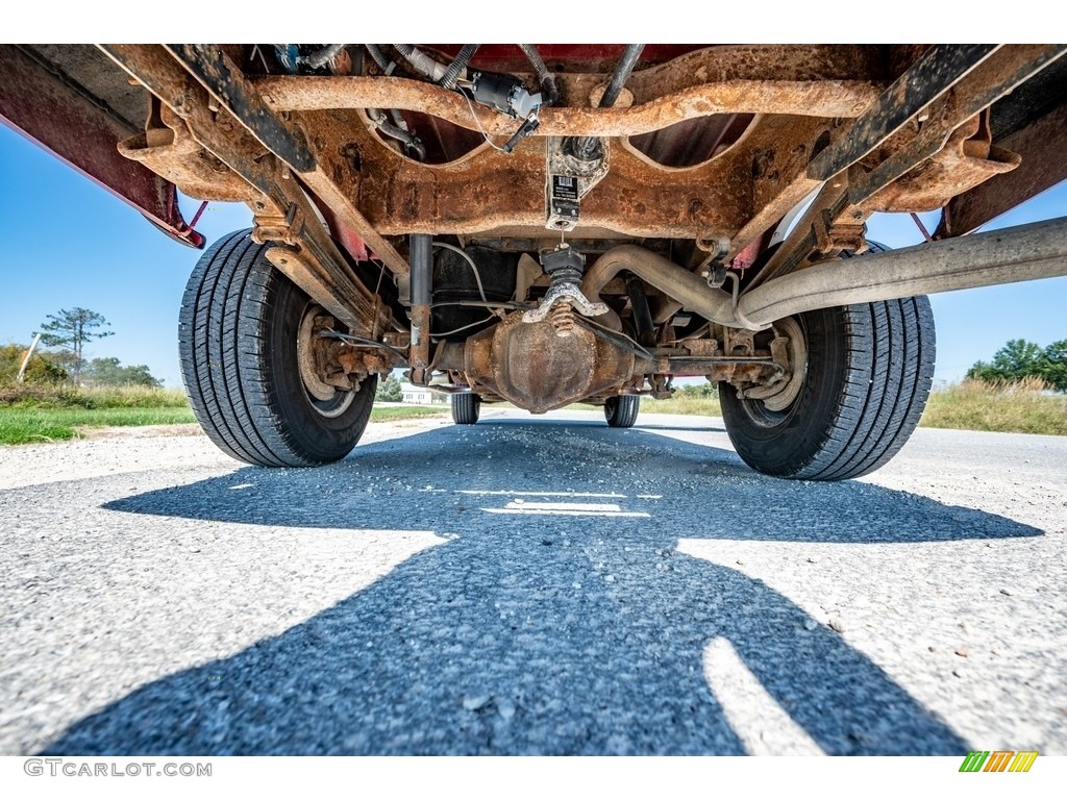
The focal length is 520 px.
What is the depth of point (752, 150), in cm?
120.8
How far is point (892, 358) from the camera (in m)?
1.452
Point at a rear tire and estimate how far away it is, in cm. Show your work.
Pixel: (259, 365)
Edges: (204, 254), (311, 465)
Size in the image = √((311 − 204)² + (465 − 254)²) = 237 px
Real size ≈ 68.0 cm
Depth = focal length × real size / size in the image = 520 × 68.0 / 237 = 149.2 cm
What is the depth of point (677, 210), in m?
1.244
